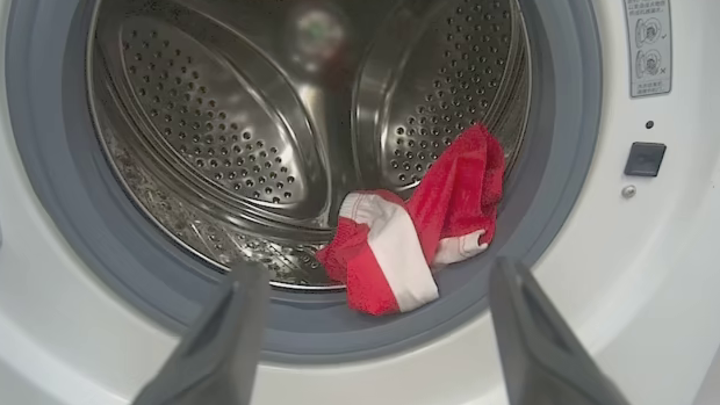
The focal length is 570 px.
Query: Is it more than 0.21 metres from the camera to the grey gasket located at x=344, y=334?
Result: yes
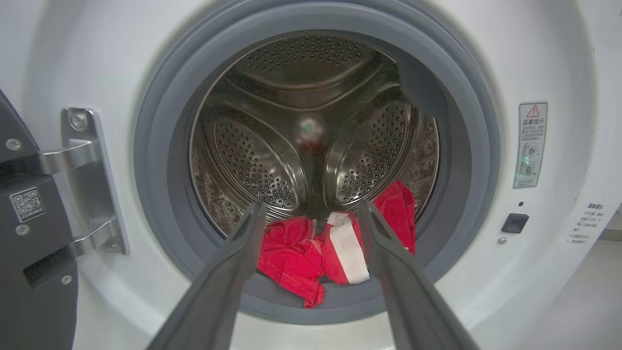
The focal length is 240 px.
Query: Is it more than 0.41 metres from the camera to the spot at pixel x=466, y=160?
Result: no
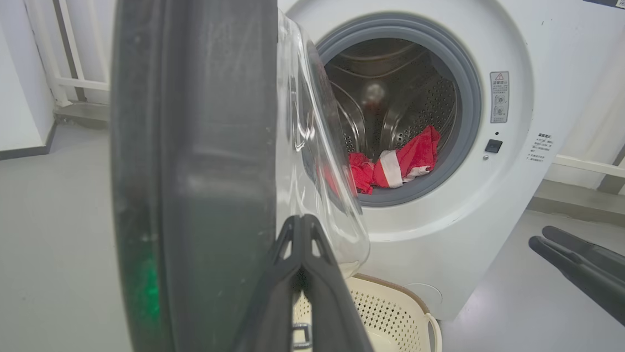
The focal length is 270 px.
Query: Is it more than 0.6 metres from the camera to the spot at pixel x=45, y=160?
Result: yes
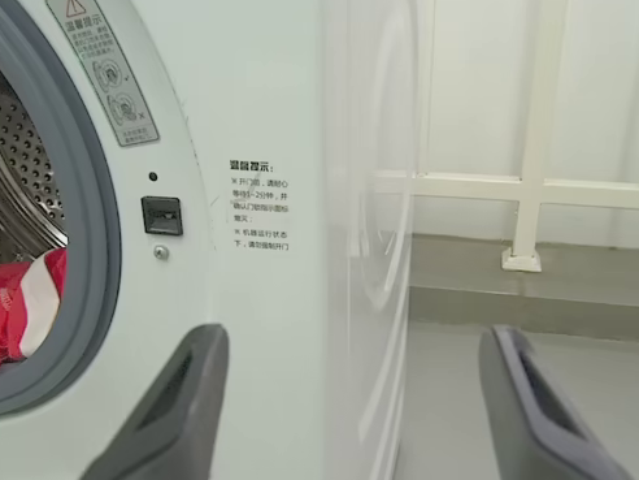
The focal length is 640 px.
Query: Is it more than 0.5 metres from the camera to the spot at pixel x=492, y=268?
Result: yes
